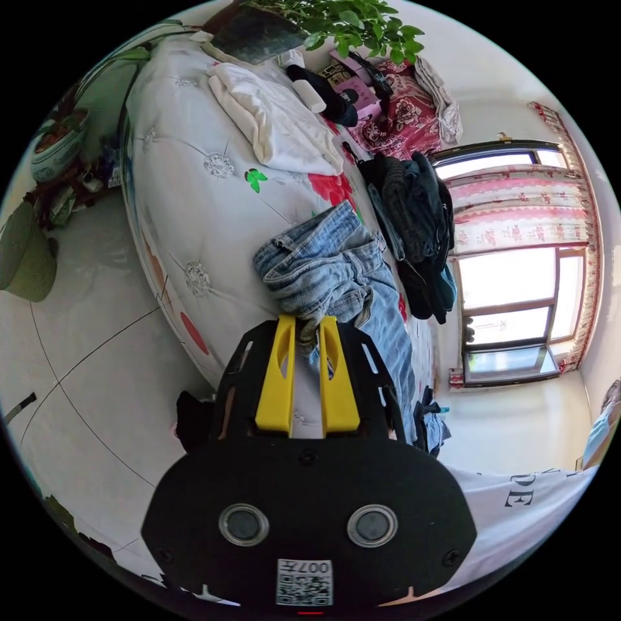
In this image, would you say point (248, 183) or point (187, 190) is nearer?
point (187, 190)

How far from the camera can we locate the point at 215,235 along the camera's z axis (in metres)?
0.132

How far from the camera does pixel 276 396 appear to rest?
70mm

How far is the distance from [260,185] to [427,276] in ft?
2.312

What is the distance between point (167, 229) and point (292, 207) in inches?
5.70

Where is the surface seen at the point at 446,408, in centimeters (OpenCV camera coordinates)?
(163.1, 111.8, 167.2)

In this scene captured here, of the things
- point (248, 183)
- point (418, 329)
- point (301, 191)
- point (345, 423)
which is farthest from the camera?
point (418, 329)

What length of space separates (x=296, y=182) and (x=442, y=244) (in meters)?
0.524

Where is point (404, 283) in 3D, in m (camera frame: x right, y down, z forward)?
(0.377, -0.134, 0.680)

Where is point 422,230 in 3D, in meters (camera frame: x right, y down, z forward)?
(0.351, -0.271, 0.481)

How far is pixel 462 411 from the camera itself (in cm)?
157.5

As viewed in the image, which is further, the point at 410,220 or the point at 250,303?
the point at 410,220

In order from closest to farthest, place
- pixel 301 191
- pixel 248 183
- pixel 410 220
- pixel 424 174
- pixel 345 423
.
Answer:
pixel 345 423 < pixel 248 183 < pixel 301 191 < pixel 424 174 < pixel 410 220

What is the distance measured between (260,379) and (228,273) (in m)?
0.102

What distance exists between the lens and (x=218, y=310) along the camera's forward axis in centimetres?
14.6

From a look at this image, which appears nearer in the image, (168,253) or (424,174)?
(168,253)

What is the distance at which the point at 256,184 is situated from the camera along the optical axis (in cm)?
15.8

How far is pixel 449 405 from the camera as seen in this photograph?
1752mm

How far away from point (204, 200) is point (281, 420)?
0.559 ft

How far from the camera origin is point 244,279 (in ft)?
0.494

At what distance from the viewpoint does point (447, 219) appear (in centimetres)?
40.2

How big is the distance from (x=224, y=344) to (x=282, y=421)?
0.123m

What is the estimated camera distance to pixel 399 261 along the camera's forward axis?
2.172ft
